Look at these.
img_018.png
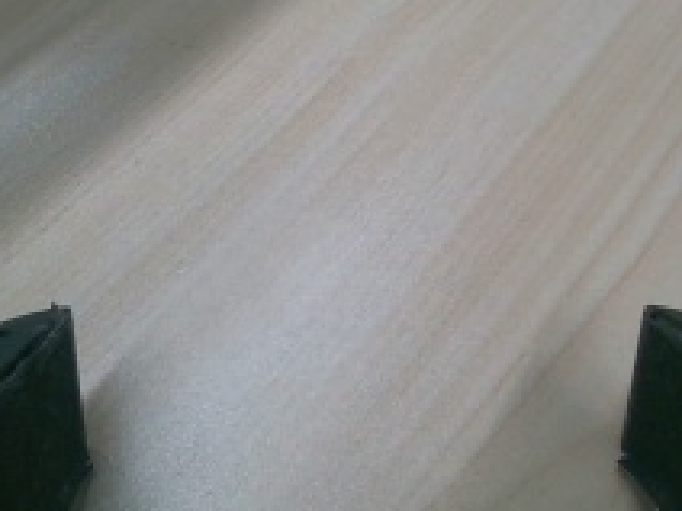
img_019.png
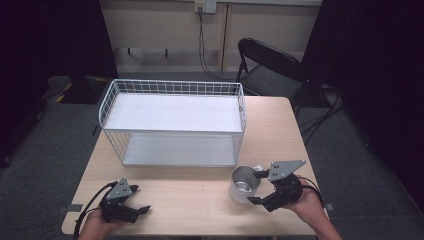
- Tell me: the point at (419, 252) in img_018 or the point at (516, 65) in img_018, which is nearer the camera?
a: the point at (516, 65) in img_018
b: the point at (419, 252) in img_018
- b
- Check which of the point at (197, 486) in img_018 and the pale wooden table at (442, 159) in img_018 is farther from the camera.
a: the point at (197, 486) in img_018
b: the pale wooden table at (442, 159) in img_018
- b
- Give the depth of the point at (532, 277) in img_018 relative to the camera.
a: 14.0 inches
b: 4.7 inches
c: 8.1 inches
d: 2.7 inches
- b
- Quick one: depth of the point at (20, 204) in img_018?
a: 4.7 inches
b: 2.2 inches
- a
